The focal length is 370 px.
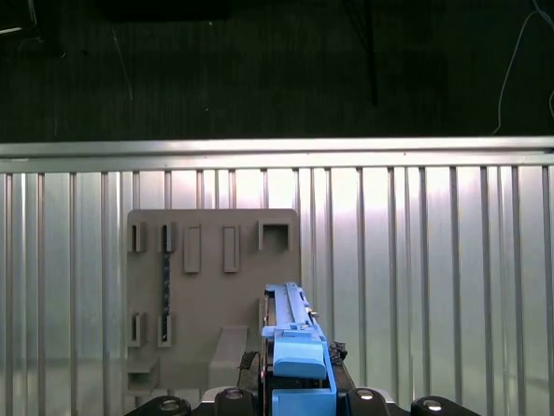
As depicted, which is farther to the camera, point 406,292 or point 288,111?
point 288,111

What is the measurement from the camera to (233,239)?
1.440 feet

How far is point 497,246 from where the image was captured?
0.47 meters

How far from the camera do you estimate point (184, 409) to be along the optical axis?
0.323ft

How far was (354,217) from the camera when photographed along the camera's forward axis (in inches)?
18.19

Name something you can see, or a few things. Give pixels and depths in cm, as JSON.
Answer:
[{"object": "slatted metal worktop", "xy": [437, 265], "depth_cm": 46.2}, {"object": "grey holder board", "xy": [214, 265], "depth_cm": 44.1}]

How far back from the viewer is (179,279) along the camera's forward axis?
440 mm

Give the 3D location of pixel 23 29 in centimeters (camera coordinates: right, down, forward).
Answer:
(-86.7, -61.1, 124.2)

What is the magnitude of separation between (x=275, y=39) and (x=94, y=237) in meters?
1.05

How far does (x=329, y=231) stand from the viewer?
460 mm

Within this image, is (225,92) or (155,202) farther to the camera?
(225,92)

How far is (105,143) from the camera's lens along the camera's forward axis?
0.45 m

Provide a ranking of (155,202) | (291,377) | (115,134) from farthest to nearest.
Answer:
(115,134) > (155,202) > (291,377)

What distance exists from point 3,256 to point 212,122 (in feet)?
2.92

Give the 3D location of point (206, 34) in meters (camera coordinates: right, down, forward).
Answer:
(-0.241, -0.597, 1.267)

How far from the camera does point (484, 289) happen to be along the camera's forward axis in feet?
1.52

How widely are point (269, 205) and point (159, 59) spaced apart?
102.5 cm

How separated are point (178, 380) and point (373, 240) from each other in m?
0.29
